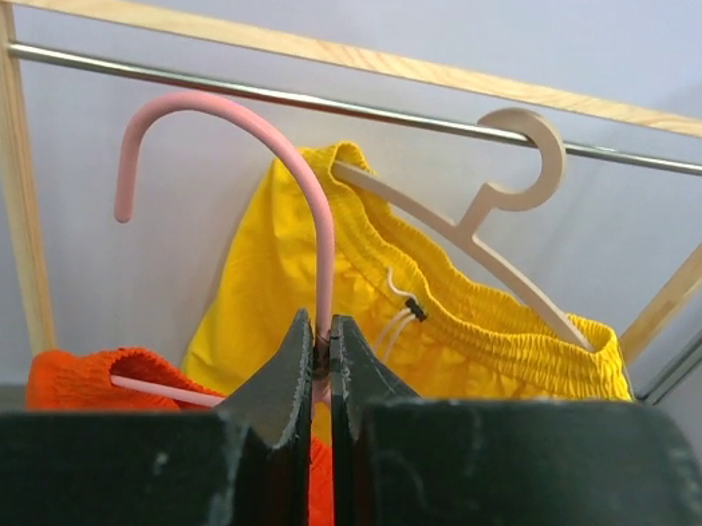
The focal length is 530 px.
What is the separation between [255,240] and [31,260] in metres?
0.247

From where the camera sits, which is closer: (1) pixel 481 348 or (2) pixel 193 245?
(1) pixel 481 348

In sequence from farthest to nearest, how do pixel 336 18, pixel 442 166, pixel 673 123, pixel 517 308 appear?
1. pixel 442 166
2. pixel 336 18
3. pixel 517 308
4. pixel 673 123

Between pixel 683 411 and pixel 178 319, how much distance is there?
3.069 feet

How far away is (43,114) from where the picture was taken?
0.506 m

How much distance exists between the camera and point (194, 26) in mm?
292

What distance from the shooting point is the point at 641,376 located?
3.386 ft

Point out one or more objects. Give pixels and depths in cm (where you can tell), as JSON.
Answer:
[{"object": "pink hanger", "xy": [298, 169]}, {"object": "yellow shorts", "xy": [445, 336], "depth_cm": 48.1}, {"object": "pale wooden hanger", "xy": [472, 222]}, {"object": "metal rail", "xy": [244, 89], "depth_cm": 32.7}]

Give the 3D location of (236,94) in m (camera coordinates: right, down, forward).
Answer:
(-0.072, -0.106, 0.328)

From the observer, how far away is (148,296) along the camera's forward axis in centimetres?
68.1

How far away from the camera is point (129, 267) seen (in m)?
0.645

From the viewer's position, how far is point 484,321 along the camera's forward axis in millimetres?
477

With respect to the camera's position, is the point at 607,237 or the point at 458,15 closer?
the point at 458,15

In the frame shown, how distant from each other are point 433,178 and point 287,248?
0.685 ft

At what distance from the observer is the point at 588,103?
375mm

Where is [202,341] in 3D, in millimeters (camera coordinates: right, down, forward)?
(-196, 104, 692)

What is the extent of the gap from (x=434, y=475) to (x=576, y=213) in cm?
75.1

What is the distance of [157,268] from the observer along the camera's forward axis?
25.76 inches
